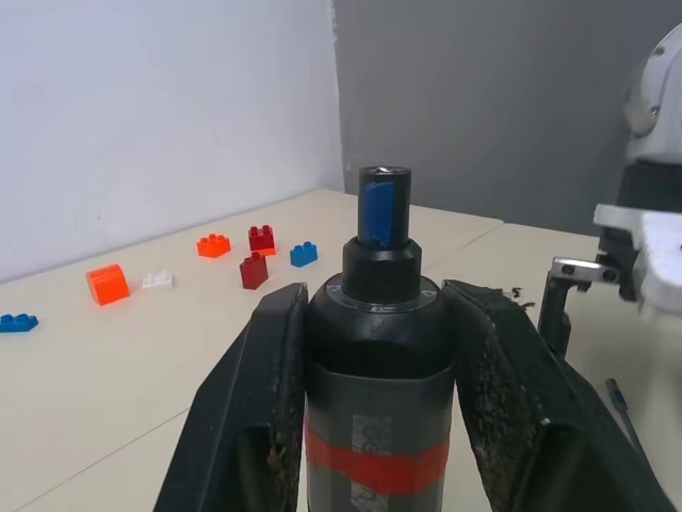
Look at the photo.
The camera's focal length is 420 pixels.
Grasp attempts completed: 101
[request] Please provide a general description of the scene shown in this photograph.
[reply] A dark gripper holds an upright black and grey cylindrical object above a pale tabletop. Several colourful toy bricks are scattered on the table to the left, and part of a white and black robotic device is visible on the right. The walls behind the table are white and grey.
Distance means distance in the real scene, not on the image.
[request] From the spot at pixel (475, 249), how far is the spot at pixel (243, 336)? Round it. Write numbers in words.
[reply] Forty-eight centimetres.
[request] Find the distance between the spot at pixel (551, 305) and the point at pixel (378, 353). Round it. Write numbers in words.
[reply] Nineteen centimetres.
[request] The point at pixel (378, 353) or the spot at pixel (475, 249): which one is nearer the camera?
[reply] The point at pixel (378, 353).
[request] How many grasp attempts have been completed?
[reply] 101 grasp attempts
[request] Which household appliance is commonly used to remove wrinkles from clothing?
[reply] An iron
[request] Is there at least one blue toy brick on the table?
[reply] Yes, there is a blue toy brick on the table.
